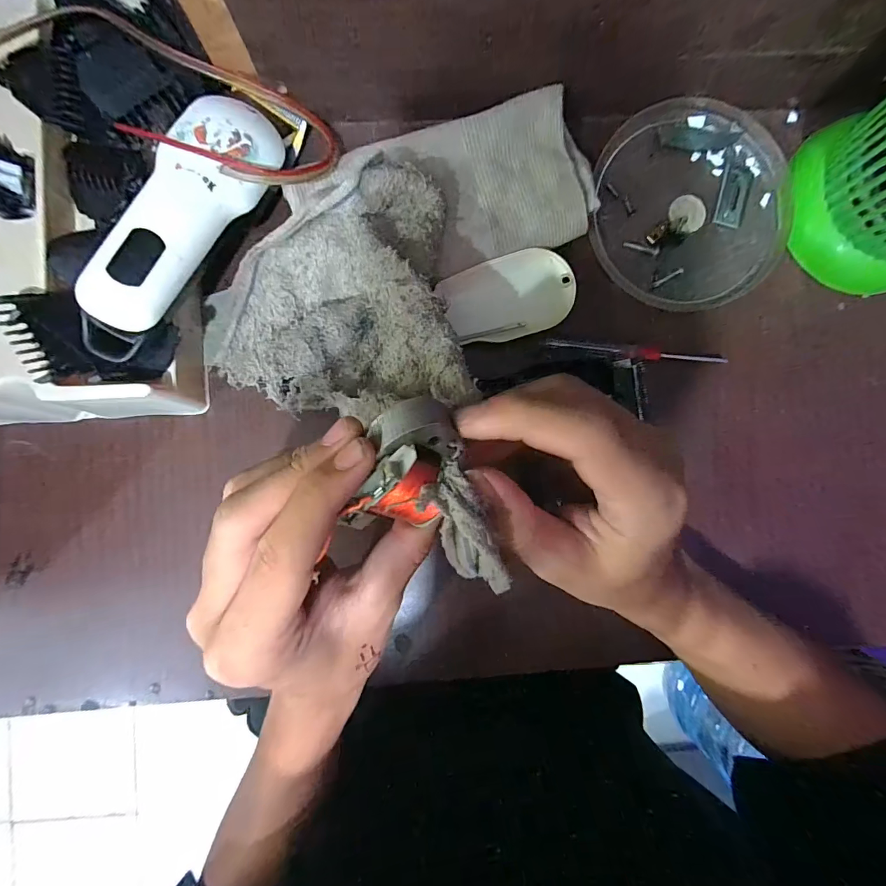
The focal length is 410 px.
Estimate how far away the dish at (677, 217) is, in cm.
27.9
